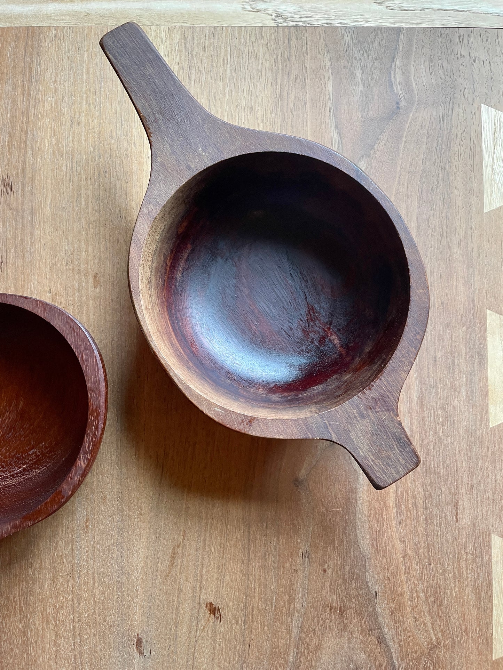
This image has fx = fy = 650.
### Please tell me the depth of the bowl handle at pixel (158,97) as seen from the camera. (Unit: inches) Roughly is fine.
17 in

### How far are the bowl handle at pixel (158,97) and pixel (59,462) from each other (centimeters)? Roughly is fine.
27 cm

